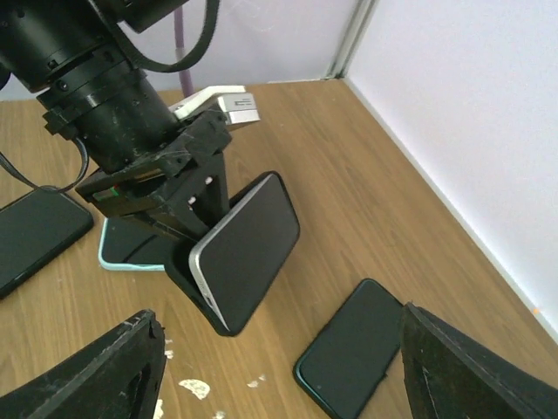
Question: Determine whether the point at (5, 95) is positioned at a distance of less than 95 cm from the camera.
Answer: yes

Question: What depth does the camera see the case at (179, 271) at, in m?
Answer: 0.222 m

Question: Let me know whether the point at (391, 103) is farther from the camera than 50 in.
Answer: no

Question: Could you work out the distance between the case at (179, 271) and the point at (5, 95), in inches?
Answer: 16.9 in

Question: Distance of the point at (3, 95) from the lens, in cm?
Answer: 45.4 cm

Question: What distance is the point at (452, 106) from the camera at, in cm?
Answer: 52.2 cm

